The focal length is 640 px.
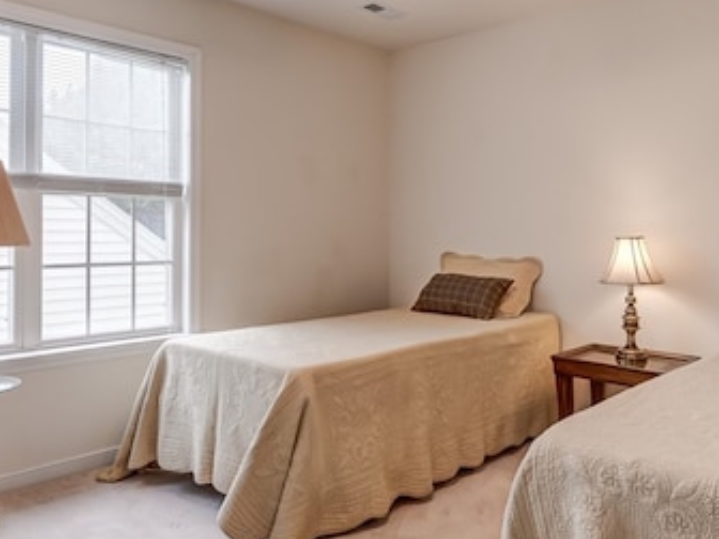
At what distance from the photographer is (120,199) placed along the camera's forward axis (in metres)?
3.23

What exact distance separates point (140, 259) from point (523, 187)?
7.57 ft

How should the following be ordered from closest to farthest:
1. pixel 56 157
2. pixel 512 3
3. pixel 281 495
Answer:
1. pixel 281 495
2. pixel 56 157
3. pixel 512 3

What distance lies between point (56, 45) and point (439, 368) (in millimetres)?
2330

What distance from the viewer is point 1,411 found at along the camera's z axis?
2.79 metres

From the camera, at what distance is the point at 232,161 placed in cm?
362

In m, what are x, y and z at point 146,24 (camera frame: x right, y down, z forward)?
(-1.09, -1.26, 3.21)

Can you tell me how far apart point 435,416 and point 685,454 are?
145 centimetres

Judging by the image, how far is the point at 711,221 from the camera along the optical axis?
10.9 ft

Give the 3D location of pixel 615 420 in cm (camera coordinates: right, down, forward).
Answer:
(70, 41, 180)

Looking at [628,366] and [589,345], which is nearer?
[628,366]

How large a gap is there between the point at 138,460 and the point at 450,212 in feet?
8.16

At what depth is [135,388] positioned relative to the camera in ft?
10.7

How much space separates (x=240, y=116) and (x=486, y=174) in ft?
5.30

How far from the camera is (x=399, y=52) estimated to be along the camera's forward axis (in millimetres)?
4570

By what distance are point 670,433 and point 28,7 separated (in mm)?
2979

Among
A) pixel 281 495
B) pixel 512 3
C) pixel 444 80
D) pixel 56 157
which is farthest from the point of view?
pixel 444 80

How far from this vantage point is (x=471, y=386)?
3.12 meters

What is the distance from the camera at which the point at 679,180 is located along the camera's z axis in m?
3.42

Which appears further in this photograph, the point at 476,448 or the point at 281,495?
the point at 476,448

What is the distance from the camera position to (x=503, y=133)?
4.07m

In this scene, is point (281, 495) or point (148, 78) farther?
point (148, 78)

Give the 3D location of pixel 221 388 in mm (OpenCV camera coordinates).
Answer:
(-575, 488, 2694)
